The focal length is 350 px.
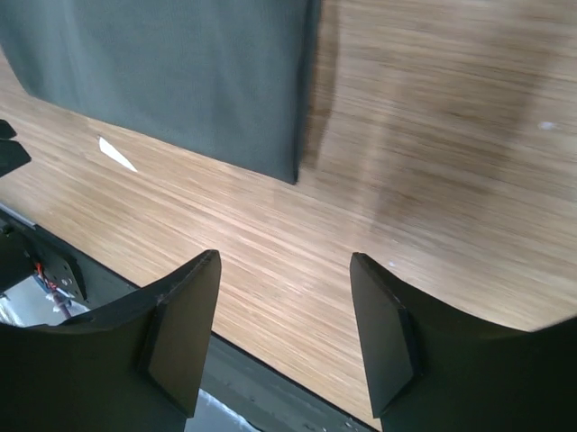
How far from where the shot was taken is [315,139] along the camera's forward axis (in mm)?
151

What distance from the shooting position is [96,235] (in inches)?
12.67

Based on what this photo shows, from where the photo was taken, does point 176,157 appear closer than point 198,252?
Yes

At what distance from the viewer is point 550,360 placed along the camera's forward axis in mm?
39

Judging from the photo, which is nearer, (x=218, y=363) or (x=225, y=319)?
(x=225, y=319)

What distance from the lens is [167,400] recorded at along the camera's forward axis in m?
0.085

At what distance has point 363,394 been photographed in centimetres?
22.9

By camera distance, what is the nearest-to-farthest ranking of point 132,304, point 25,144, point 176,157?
point 132,304
point 176,157
point 25,144

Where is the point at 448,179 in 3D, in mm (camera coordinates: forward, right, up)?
(129, 58, 13)

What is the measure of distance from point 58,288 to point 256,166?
0.409m

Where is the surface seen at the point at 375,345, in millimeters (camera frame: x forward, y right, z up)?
(102, 25, -38)

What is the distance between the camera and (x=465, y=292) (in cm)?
15.0

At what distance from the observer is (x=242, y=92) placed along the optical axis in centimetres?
15.5

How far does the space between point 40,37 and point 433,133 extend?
0.226 m

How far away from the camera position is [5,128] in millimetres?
247

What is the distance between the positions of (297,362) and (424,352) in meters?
0.202

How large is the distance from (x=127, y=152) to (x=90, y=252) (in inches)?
6.84

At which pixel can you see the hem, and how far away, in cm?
(305, 99), 14.2 cm
